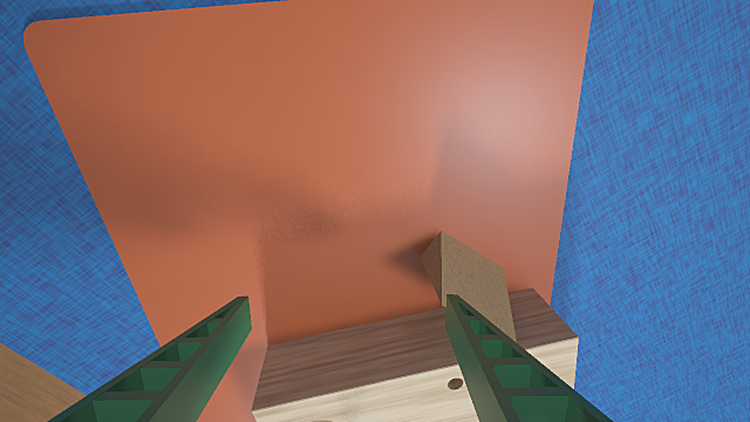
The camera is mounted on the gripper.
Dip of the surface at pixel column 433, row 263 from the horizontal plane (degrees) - 90 deg
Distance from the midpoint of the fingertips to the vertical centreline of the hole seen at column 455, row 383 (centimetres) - 10.1 centimetres
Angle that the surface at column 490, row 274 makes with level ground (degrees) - 65 deg
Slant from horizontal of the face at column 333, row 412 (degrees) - 0 deg
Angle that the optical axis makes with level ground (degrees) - 67 deg
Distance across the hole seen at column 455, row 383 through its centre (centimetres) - 0.9 centimetres
